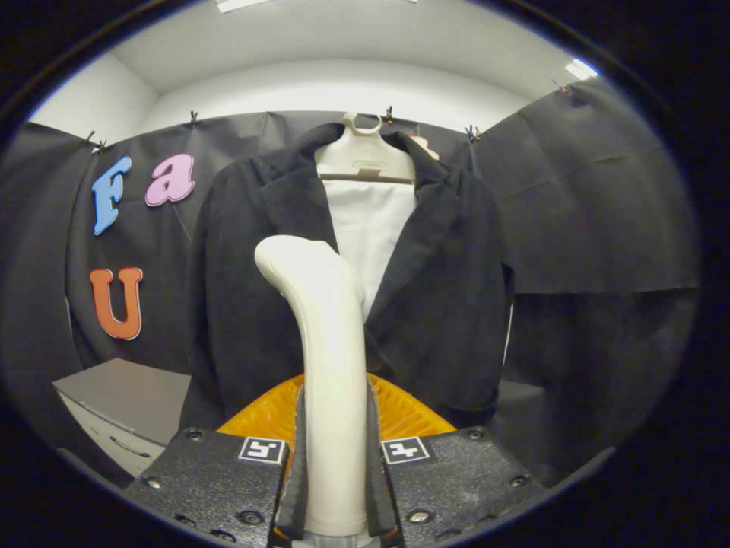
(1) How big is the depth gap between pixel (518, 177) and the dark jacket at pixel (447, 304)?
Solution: 37.9 cm
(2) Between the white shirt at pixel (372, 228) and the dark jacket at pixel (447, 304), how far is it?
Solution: 12.4 cm
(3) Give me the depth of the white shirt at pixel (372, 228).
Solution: 26.2 cm
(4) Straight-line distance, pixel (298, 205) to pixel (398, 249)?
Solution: 11.3 cm
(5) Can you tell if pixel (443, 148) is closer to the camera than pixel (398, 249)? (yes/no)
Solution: No
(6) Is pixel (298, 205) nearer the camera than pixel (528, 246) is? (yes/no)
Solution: Yes
